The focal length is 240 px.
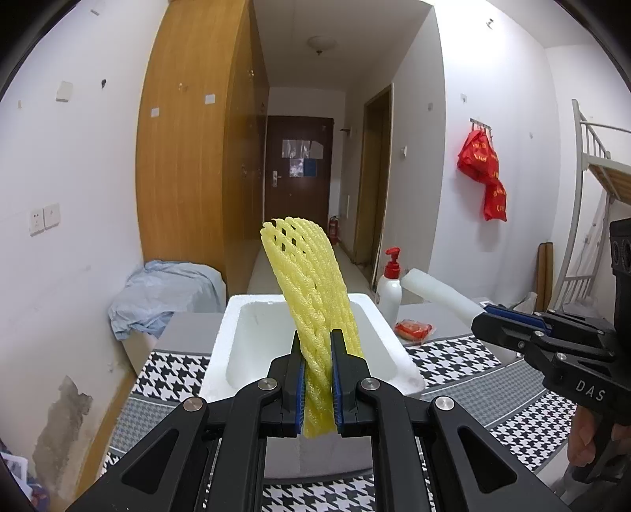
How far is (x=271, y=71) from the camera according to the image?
2.358 m

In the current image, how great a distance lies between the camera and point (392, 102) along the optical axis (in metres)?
1.701

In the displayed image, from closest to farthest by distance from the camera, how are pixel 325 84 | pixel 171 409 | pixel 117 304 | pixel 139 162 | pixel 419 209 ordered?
pixel 171 409, pixel 117 304, pixel 139 162, pixel 419 209, pixel 325 84

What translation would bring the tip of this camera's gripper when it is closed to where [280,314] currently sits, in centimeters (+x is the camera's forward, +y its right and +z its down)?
(16.9, -4.5, 1.6)

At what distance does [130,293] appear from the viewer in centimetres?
100.2

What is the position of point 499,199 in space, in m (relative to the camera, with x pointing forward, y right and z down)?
(1.223, 1.214, -0.494)

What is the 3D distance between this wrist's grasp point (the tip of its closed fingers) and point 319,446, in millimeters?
126

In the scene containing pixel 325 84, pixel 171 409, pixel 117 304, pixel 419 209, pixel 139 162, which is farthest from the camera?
pixel 325 84

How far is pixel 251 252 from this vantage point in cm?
252.1

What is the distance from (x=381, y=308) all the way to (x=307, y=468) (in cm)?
29.3

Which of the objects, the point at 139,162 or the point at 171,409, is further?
the point at 139,162

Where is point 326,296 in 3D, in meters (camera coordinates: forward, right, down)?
(0.118, 0.005, 0.011)

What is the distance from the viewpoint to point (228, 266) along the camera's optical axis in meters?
1.488

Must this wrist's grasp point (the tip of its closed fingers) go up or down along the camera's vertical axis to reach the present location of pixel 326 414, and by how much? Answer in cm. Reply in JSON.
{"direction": "down", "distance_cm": 2.9}

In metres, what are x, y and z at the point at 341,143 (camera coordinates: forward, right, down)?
(3.457, 0.383, -2.080)

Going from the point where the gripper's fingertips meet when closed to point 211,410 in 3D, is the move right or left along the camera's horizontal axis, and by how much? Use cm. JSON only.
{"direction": "left", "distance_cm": 3.7}

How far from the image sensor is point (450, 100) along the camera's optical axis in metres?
1.037

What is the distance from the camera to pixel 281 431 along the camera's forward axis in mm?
67

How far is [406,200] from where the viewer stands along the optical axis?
1.703 meters

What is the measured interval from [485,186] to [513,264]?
793 millimetres

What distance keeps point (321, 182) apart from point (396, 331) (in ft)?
11.665

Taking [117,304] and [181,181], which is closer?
[117,304]

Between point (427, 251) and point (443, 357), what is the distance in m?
1.194

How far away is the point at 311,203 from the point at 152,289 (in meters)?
3.076

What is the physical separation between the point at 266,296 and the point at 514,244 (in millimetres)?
2069

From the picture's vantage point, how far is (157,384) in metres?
0.316

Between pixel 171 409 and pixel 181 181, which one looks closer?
pixel 171 409
